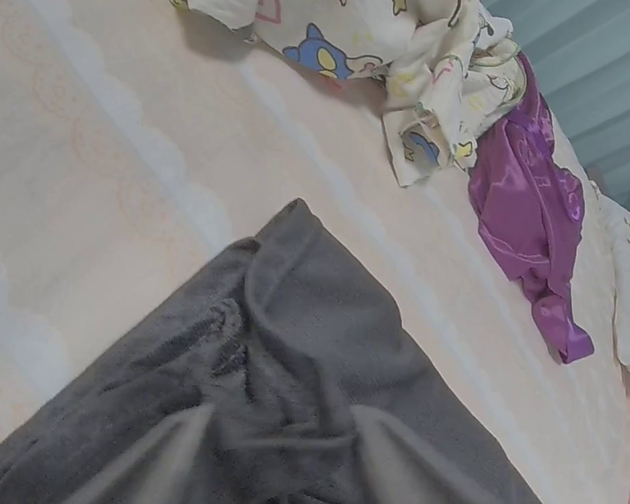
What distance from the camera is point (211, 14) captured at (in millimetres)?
132

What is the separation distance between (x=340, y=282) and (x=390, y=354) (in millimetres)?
43

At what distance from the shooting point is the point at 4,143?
0.288ft

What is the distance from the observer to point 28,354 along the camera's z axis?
3.17 inches

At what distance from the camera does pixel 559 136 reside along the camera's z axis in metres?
0.87

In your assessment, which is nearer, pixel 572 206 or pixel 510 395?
pixel 510 395

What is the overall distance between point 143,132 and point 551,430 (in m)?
0.42

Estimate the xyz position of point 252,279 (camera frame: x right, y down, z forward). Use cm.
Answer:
(-2.2, 1.0, 12.3)

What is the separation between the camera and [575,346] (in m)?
0.32

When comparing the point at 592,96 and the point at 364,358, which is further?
the point at 592,96

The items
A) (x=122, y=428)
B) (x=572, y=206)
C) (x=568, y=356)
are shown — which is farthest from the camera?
(x=572, y=206)

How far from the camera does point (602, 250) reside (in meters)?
0.78

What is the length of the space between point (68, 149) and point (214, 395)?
0.10 meters

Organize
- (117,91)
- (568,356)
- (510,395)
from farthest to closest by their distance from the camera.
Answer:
1. (568,356)
2. (510,395)
3. (117,91)

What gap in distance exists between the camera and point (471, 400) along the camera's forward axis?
0.21 meters

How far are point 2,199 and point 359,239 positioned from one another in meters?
0.16

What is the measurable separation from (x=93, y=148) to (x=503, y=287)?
0.31 meters

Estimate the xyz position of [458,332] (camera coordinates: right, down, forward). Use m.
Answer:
(0.094, 0.053, 0.224)

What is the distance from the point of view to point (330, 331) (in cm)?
13.5

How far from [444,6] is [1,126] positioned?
21.8 cm

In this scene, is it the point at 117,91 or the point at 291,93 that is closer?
the point at 117,91

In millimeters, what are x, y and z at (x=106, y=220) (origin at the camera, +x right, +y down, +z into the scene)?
(-70, -10, 107)

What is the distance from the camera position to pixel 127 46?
128 mm
